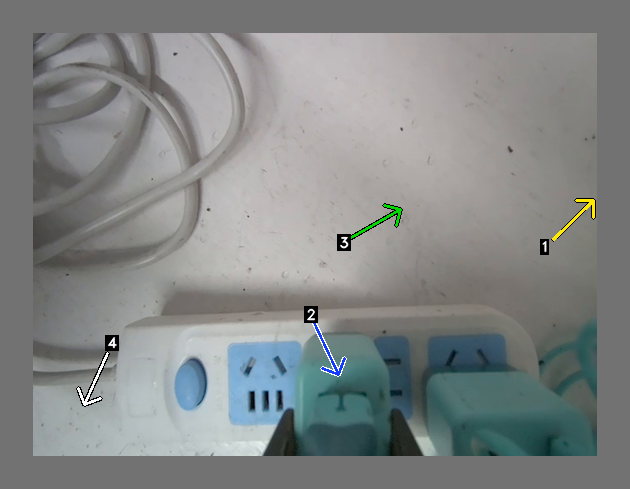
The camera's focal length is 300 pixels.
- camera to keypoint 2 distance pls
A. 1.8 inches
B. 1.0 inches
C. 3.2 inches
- C.
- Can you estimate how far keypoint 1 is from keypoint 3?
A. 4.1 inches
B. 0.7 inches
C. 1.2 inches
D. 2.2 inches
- A.
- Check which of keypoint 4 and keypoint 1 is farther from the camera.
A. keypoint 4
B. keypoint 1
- A.
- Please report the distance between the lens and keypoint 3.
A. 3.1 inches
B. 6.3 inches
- B.
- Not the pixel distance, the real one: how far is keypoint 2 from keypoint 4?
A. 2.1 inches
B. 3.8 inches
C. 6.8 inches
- C.
